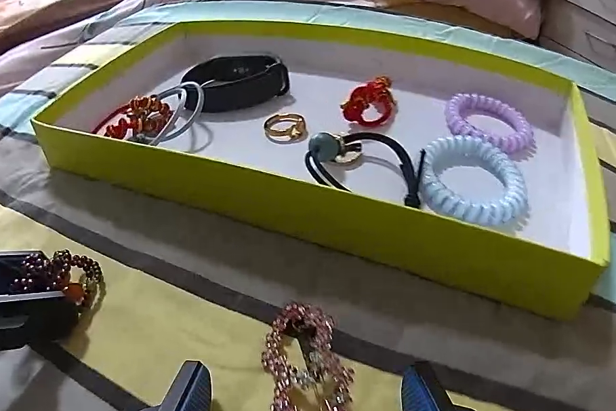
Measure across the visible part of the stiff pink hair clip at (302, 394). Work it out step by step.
Real span ≈ 2.4 cm
Edges: (273, 394), (351, 396)
Span in pixels = √((351 − 273)² + (396 − 394)²) = 78 px
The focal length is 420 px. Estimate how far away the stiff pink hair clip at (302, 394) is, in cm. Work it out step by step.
Depth = focal length × real span / span in pixels = 420 × 2.4 / 78 = 12.9 cm
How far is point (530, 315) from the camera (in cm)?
13.4
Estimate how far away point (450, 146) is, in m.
0.185
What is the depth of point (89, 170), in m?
0.195
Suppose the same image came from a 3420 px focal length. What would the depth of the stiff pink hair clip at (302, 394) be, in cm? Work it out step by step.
Depth = focal length × real span / span in pixels = 3420 × 2.4 / 78 = 105.2 cm
